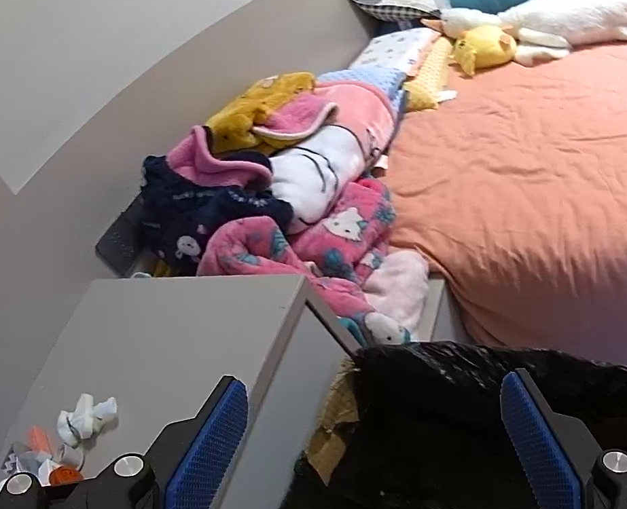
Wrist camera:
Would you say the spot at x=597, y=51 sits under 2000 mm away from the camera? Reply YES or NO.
YES
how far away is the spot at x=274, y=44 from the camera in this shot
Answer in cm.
111.9
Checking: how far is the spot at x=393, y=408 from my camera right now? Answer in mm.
446
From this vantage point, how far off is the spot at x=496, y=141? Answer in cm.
86.4
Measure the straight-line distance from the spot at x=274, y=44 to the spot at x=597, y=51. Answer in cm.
97.3
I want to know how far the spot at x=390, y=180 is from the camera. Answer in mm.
930
